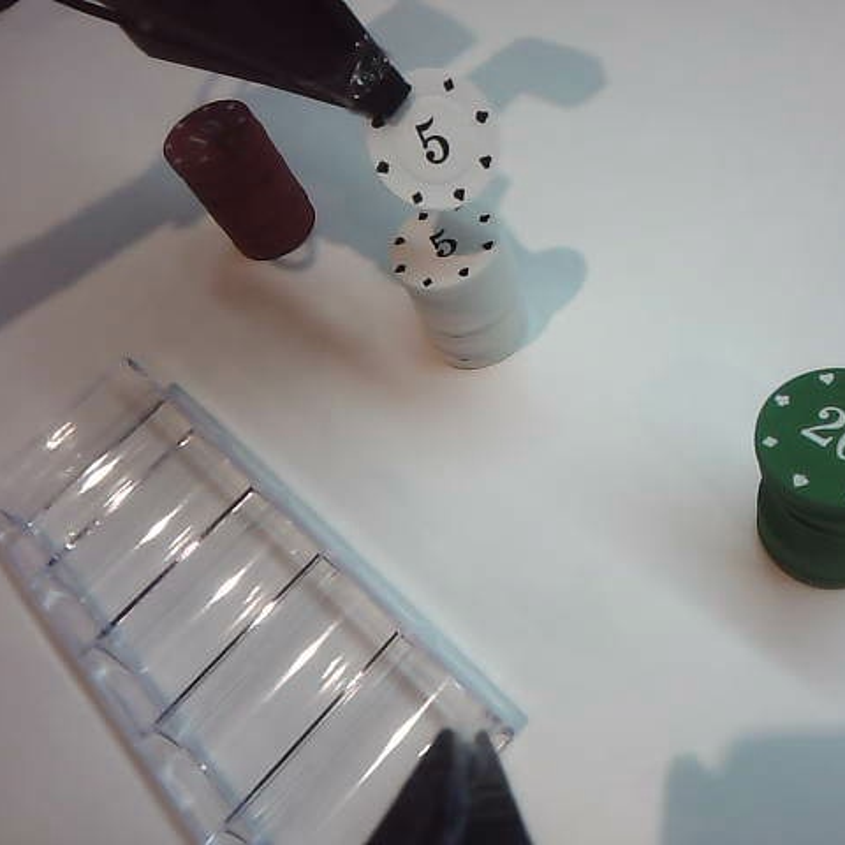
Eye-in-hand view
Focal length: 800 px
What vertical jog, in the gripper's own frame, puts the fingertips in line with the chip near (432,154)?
0.9 in up.
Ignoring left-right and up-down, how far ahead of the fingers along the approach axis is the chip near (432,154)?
Around 7.3 in.
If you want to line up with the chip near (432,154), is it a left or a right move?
Left.
